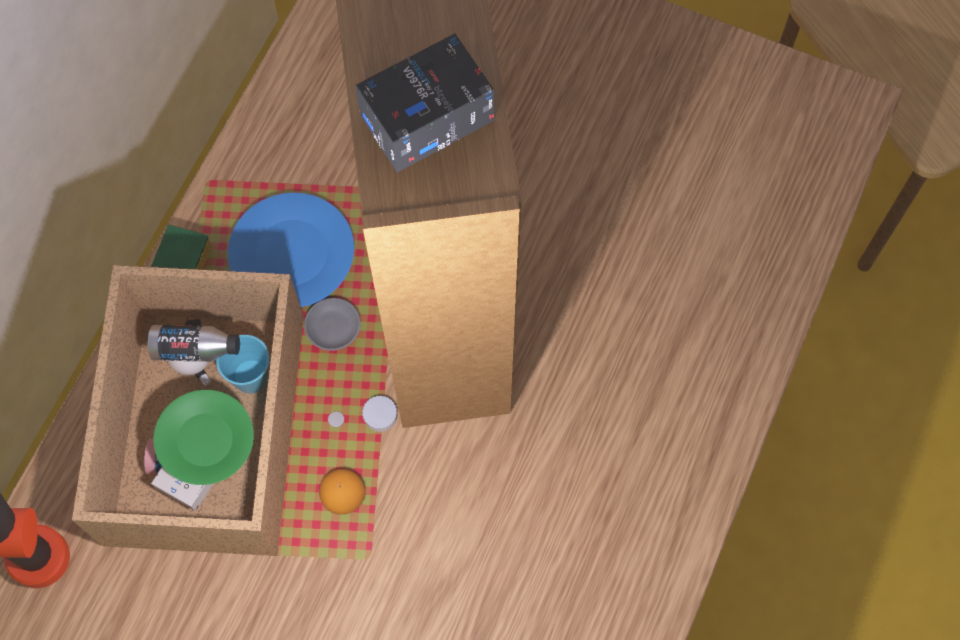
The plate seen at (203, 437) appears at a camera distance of 2.10 m.
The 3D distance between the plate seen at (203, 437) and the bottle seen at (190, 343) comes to 0.14 m.
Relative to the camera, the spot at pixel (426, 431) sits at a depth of 2.20 m.
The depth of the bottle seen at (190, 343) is 2.11 m.
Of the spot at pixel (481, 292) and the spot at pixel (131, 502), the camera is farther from the spot at pixel (131, 502).
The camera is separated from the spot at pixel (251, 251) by 2.30 m.
